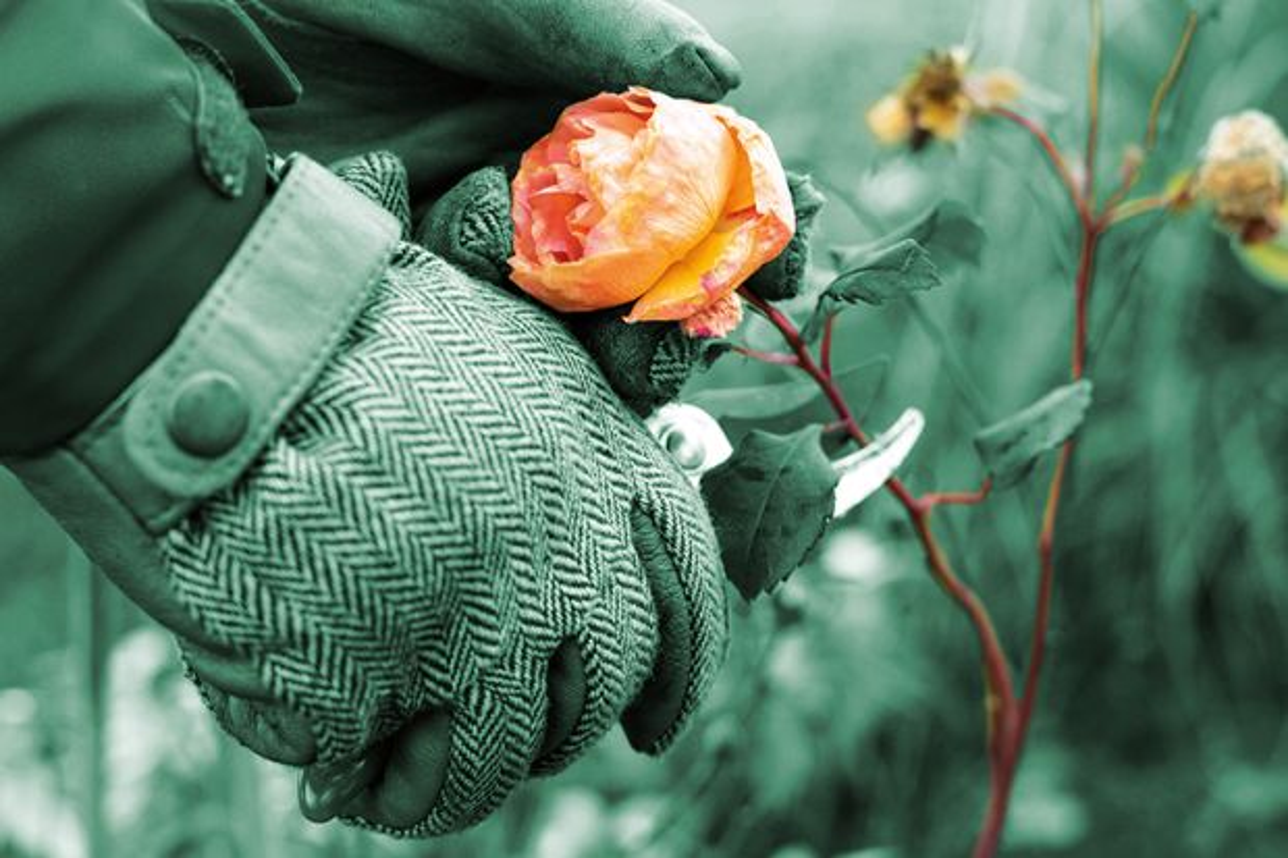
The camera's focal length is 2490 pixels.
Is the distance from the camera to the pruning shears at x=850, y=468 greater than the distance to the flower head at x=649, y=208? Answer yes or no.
Yes
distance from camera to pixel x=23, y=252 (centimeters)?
51.9 centimeters
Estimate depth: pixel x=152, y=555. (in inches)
20.8 inches
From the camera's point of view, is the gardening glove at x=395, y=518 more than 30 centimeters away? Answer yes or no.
Yes
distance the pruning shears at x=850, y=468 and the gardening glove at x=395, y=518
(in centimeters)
16.6 centimeters
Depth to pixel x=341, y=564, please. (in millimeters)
511 millimeters
